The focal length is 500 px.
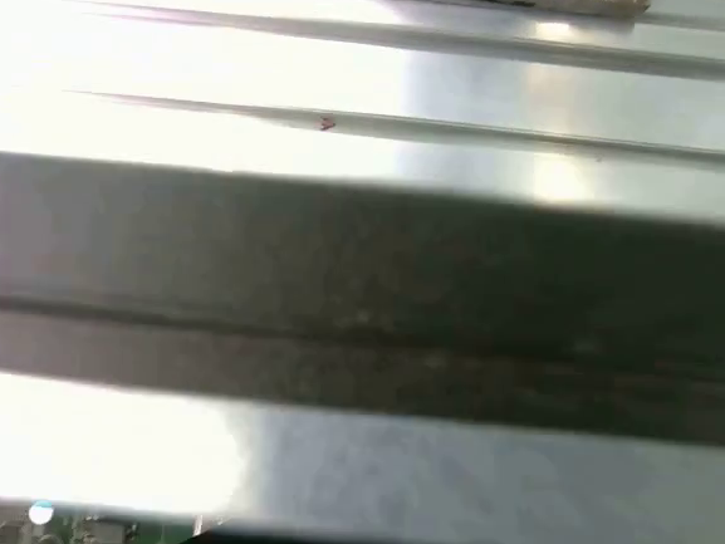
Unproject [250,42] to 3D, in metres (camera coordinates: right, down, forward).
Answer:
(-0.047, -0.097, 0.210)

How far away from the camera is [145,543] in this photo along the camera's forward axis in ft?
0.541

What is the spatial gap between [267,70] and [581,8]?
134 millimetres

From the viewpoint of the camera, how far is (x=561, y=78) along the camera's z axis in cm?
21.3

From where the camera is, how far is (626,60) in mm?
215

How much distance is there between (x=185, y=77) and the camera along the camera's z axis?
0.685 feet

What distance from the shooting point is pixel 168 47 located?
0.209 m

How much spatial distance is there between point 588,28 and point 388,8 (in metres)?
0.085

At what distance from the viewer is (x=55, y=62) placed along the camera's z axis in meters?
0.207

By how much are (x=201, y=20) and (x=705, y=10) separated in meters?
0.216

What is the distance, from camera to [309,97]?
0.689 feet

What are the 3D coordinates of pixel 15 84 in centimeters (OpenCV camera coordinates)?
(-14.7, -7.9, 20.7)

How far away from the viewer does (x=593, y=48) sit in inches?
8.39

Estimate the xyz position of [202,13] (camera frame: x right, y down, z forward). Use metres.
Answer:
(-0.068, -0.110, 0.210)

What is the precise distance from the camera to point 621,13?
211 mm

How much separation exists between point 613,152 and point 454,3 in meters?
0.093

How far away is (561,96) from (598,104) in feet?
0.054

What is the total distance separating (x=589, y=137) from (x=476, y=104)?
0.162 ft
